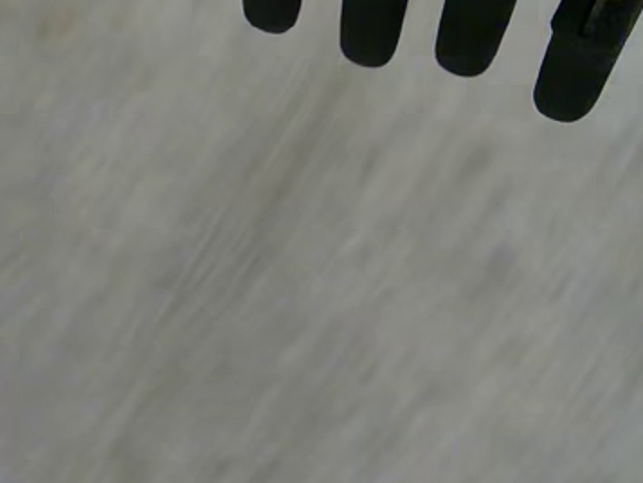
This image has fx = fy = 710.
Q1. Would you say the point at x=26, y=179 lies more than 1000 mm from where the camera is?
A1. no

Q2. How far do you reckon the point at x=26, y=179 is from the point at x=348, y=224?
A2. 301 mm

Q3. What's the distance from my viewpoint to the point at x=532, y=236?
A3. 552 mm

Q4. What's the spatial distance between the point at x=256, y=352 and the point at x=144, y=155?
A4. 201 mm

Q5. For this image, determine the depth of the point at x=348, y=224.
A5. 577 mm

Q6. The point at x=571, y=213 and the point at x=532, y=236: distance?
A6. 33 mm

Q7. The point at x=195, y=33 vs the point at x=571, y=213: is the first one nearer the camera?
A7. no

